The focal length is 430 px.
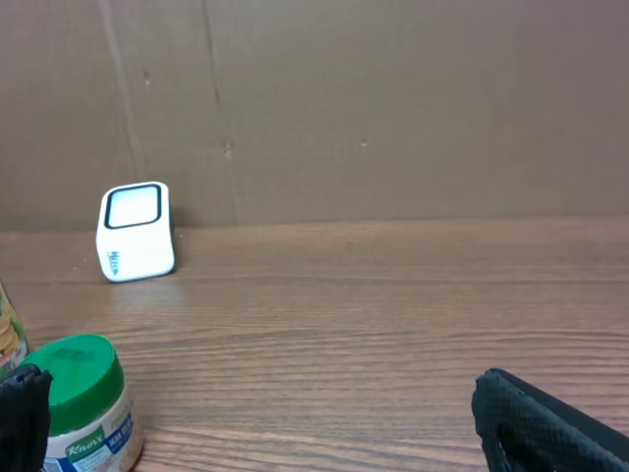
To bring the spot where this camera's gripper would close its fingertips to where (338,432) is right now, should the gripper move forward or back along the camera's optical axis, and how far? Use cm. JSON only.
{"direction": "forward", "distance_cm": 21.1}

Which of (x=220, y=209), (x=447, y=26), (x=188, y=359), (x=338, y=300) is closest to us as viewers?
(x=188, y=359)

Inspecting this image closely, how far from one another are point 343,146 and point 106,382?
17.19 inches

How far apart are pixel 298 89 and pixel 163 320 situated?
0.340 m

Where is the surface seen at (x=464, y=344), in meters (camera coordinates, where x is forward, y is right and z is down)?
(0.386, 0.130, 0.095)

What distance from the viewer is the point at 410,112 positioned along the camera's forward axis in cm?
56.6

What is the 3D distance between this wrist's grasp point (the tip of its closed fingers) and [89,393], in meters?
0.199

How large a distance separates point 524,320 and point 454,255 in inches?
5.32

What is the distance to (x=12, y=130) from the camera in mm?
617

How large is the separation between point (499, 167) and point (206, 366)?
0.455 metres

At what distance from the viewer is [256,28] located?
53.3 centimetres

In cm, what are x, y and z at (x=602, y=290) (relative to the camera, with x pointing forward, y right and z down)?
(45.0, 28.5, 5.4)

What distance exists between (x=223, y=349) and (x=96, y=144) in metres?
0.415

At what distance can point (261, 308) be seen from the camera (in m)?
0.446

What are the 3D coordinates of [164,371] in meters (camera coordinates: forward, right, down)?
(0.366, -0.134, 0.121)

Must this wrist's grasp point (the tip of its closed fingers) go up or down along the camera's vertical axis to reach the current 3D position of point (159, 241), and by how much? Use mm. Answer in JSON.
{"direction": "up", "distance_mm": 27}

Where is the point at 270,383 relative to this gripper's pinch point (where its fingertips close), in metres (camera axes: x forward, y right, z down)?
(0.255, -0.027, 0.087)

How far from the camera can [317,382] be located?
350 mm

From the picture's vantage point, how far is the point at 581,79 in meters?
0.538

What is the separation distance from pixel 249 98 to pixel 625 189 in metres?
0.509

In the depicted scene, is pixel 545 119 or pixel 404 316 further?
pixel 545 119

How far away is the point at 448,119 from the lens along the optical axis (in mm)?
567

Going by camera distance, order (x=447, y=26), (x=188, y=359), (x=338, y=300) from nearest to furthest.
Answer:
(x=188, y=359), (x=338, y=300), (x=447, y=26)

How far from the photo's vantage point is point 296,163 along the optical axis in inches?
23.89

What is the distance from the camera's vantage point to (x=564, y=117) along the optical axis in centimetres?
55.7

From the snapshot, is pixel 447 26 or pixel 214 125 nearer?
pixel 447 26

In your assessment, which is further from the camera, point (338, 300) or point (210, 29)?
point (210, 29)
